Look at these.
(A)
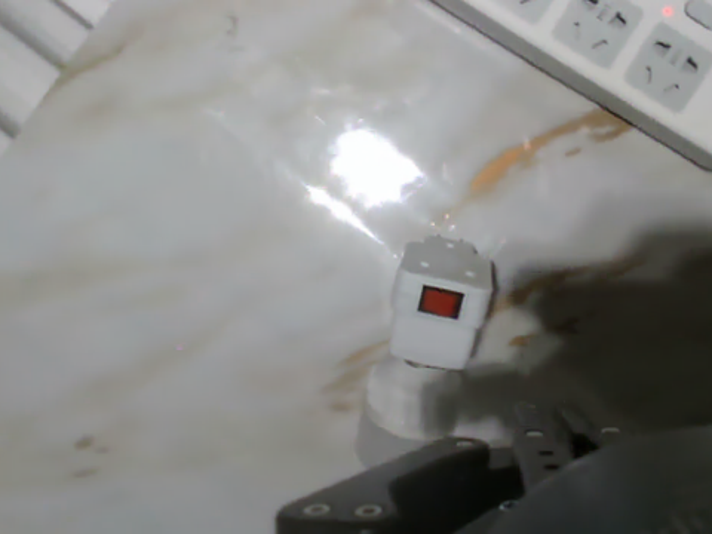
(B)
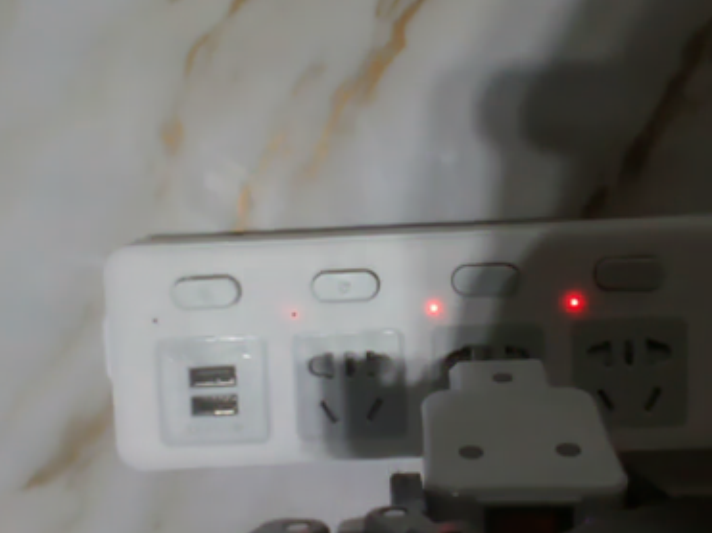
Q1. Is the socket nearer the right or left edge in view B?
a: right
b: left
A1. a

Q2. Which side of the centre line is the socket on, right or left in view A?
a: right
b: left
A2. a

